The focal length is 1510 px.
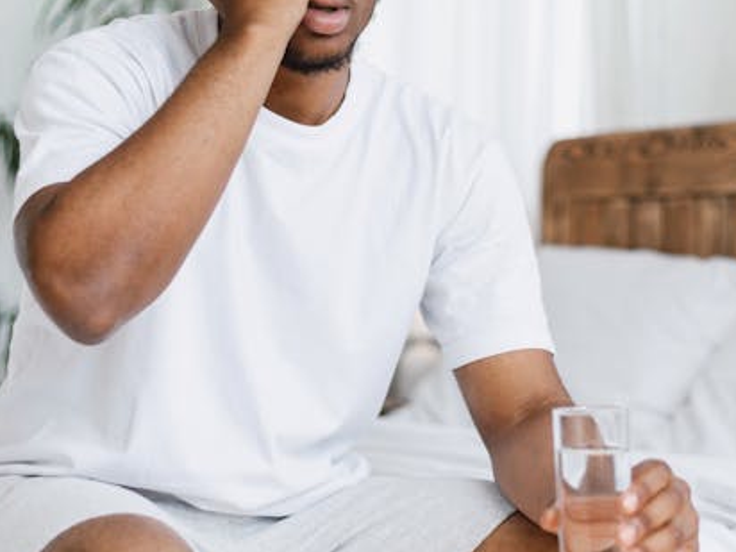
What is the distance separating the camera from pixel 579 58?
3361mm

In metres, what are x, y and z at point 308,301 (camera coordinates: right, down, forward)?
(-0.05, 0.02, 1.40)

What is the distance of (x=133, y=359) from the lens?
1310 millimetres

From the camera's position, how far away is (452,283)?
1490 mm

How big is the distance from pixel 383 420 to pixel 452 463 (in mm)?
486

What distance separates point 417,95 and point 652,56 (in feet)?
5.75

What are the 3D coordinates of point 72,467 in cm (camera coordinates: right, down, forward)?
(-25, 16, 129)

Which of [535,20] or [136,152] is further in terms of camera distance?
[535,20]

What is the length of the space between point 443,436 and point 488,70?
57.8 inches

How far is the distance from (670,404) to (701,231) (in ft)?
1.52

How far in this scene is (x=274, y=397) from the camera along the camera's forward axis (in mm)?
1362

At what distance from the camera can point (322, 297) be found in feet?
4.61

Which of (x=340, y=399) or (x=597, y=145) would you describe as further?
(x=597, y=145)

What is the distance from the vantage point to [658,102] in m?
3.18

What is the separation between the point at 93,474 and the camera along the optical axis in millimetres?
1290

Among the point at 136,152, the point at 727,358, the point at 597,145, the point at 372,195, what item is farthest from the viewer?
the point at 597,145

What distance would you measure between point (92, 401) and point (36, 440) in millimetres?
56

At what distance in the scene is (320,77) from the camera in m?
1.46

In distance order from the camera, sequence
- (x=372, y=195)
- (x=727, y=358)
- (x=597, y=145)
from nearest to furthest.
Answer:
(x=372, y=195), (x=727, y=358), (x=597, y=145)

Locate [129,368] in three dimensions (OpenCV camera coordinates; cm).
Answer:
(-20, 8, 131)

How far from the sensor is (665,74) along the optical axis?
3.17 meters

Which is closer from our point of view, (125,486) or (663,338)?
(125,486)

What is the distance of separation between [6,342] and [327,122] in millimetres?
3009
